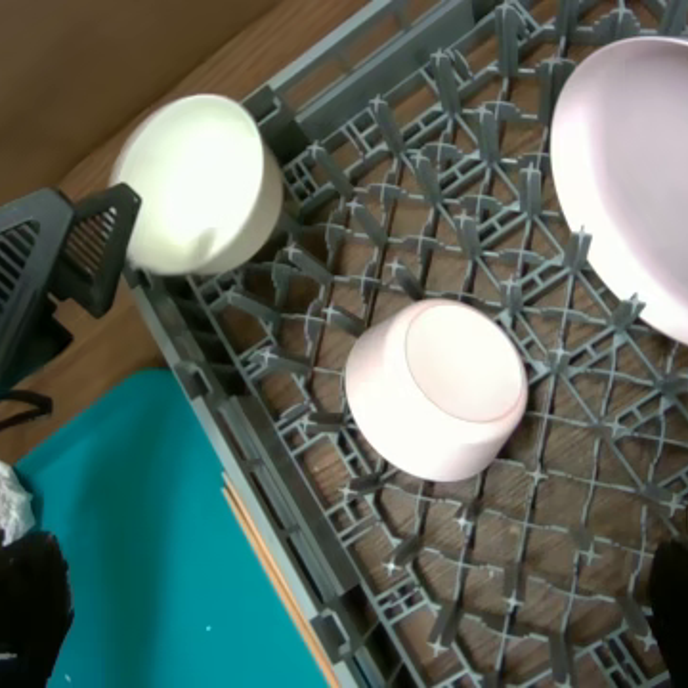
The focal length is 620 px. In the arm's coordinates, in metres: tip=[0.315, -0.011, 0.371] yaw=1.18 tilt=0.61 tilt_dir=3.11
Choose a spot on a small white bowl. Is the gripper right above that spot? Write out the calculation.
Small white bowl: pixel (197, 165)
Spot straight below the gripper: (476, 464)
Offset right in the image: about -0.174 m
Offset up in the image: about 0.190 m
Image right, in the arm's axes = (cos(yaw), sin(yaw)) = (cos(1.18), sin(1.18)) = (0.381, 0.925)
Image up, in the arm's axes = (-sin(yaw), cos(yaw)) = (-0.925, 0.381)
Move = offset right * image right + offset up * image up = -0.174 * (0.381, 0.925) + 0.190 * (-0.925, 0.381) = (-0.242, -0.089) m
New position = tip + move = (0.315, -0.011) + (-0.242, -0.089) = (0.073, -0.100) m
Distance to move = sqrt((-0.242)^2 + (-0.089)^2) = 0.258 m
Lined up (within 0.02 m)? 0.258 >= 0.02, so no
